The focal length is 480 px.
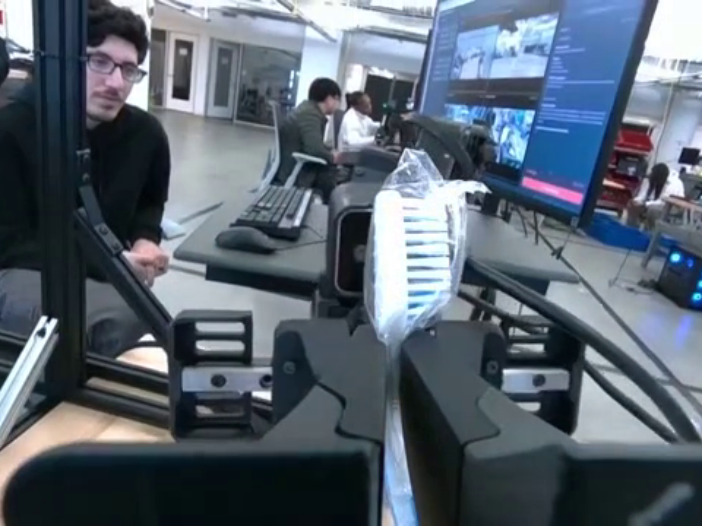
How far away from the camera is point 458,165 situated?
0.444 meters

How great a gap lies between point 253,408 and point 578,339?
0.148 m

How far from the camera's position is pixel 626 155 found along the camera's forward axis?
5.011 metres

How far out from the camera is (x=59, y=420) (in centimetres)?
52.3

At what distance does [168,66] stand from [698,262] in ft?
17.489

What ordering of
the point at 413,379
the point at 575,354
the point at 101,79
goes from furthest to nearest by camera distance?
the point at 101,79 > the point at 575,354 > the point at 413,379

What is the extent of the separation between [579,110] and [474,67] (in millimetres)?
364

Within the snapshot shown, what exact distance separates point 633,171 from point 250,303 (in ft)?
14.432

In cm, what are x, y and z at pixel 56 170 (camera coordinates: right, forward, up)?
(-29.2, 46.4, 9.2)

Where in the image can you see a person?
[97, 161]

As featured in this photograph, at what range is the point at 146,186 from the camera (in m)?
1.253

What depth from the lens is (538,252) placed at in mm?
1078

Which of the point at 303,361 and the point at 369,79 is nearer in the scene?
the point at 303,361

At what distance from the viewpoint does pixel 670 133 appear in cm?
485.8

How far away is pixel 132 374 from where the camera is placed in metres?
0.593

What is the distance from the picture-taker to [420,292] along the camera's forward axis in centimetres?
10.0

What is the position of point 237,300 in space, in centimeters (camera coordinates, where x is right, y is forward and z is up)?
(-67.8, 282.7, -22.2)

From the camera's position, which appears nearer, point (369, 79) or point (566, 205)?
point (566, 205)
